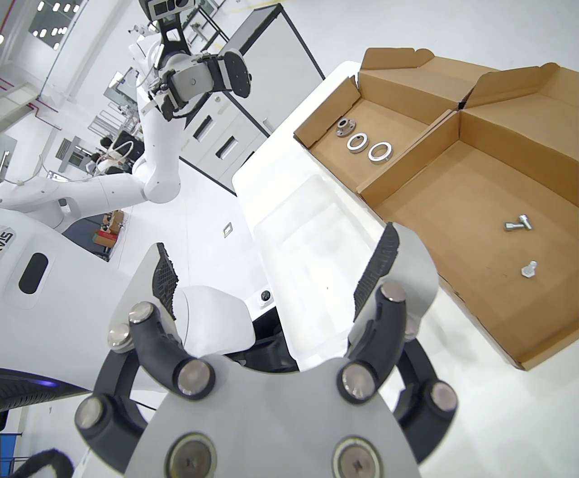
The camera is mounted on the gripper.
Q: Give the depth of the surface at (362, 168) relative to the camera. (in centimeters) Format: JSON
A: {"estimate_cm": 49.3}
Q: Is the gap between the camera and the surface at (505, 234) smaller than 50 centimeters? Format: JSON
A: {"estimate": true}
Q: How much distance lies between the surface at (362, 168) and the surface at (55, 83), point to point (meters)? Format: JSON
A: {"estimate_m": 7.587}
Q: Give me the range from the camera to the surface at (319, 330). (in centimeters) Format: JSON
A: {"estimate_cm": 41.3}
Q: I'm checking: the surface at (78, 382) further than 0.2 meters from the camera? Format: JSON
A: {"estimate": true}
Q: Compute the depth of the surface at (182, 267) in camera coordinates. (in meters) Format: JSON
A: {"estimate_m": 2.813}
